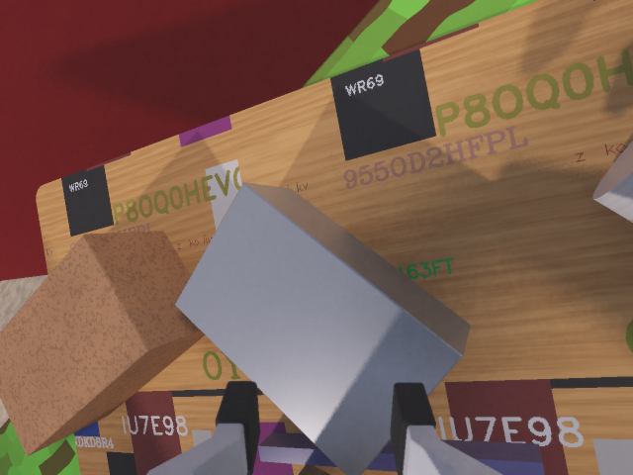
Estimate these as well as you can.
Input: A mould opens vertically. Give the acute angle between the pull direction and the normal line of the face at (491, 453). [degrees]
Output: 90
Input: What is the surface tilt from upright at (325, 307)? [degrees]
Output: 90
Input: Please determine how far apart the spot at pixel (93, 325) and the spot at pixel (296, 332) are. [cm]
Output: 14
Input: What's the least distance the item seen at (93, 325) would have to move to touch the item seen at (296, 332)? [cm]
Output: 2
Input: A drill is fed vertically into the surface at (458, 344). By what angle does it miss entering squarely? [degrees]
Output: 90
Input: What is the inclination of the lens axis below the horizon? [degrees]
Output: 66
